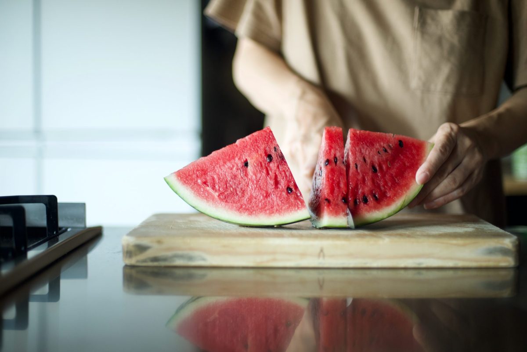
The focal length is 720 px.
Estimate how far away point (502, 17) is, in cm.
104.5
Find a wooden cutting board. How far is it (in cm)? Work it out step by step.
Location: (321, 242)
Edge pixels: (122, 242), (517, 242)
Size in the image = 517 - 122 = 395 px
Physical size ≈ 40.3 cm
Distance from the camera = focal length · physical size / size in the image = 720 · 40.3 / 395 = 73.5 cm
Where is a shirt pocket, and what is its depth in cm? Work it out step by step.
Location: (448, 51)
Edge pixels: (447, 10), (450, 92)
Size in the image = √((450 - 447)² + (92 - 10)²) = 82 px
Physical size ≈ 11.8 cm
Distance from the camera = focal length · physical size / size in the image = 720 · 11.8 / 82 = 103.6 cm
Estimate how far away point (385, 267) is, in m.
0.730
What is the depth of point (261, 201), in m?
0.821
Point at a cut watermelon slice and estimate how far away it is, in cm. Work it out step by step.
Location: (242, 184)
Edge pixels: (164, 177), (299, 190)
Size in the image = √((299 - 164)² + (190 - 177)²) = 136 px
Physical size ≈ 15.9 cm
Distance from the camera = focal length · physical size / size in the image = 720 · 15.9 / 136 = 84.2 cm
